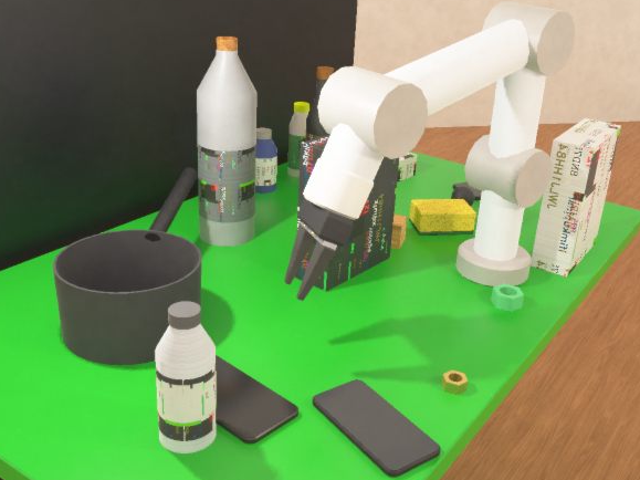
Please report how much more distance separates the camera from the bottle at (296, 136) than from point (91, 146). Report lengths in cm. Don't use digits.
Answer:
twenty-seven centimetres
Of the nut at (507, 298) and the sponge at (441, 217), which has the smaller depth?
Answer:
the nut
Distance of point (310, 325) from the lens (cm)? Don't use digits.
Answer:
ninety-six centimetres
Which has the larger depth value, point (149, 94) or point (476, 457)?
Answer:
point (476, 457)
I'd like the distance from the camera to point (153, 285). Report lengths in cm. Don't use digits.
Answer:
one hundred centimetres
If I'm looking through this camera, how far away is point (564, 239) (cm)? Don't use digits.
Answer:
one hundred ten centimetres
In this picture, how far from the camera is point (514, 127) (cm)? Don't use digits.
Answer:
ninety-nine centimetres
